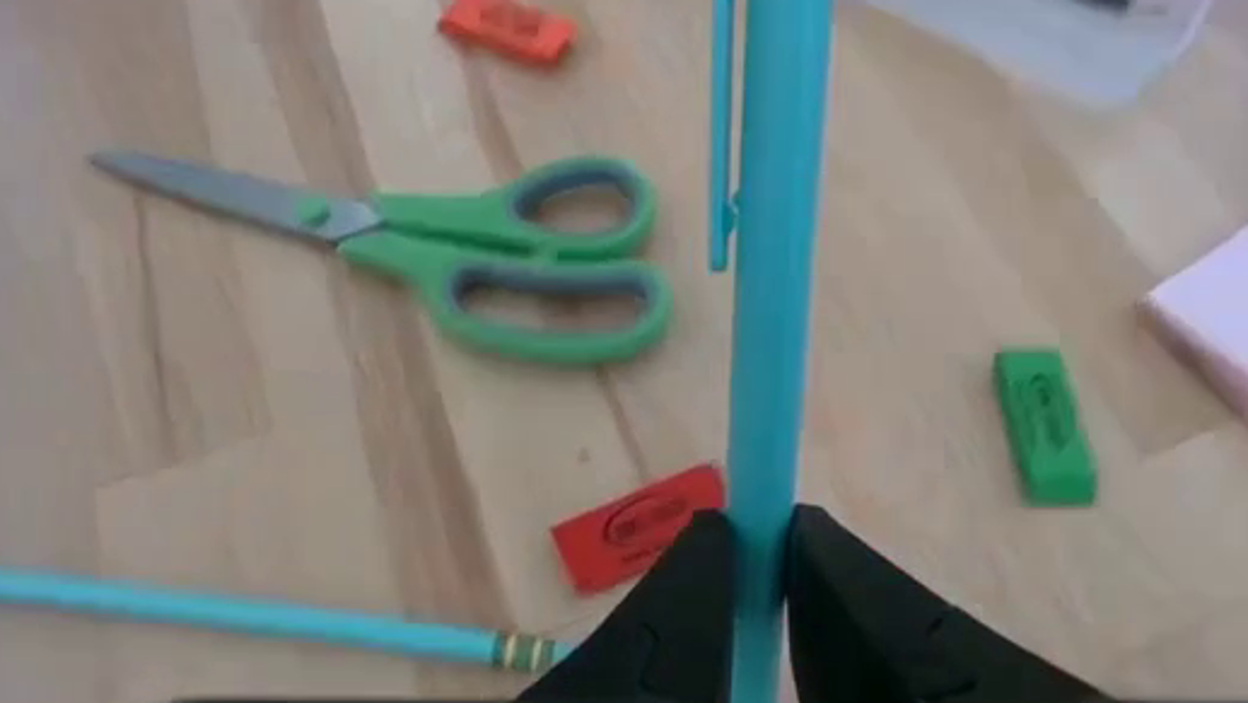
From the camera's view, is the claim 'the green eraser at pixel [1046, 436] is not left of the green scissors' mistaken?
No.
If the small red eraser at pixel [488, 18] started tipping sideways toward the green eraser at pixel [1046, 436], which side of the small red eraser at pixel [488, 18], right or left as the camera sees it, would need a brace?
Right.
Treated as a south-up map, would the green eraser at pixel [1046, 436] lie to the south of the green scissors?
No.
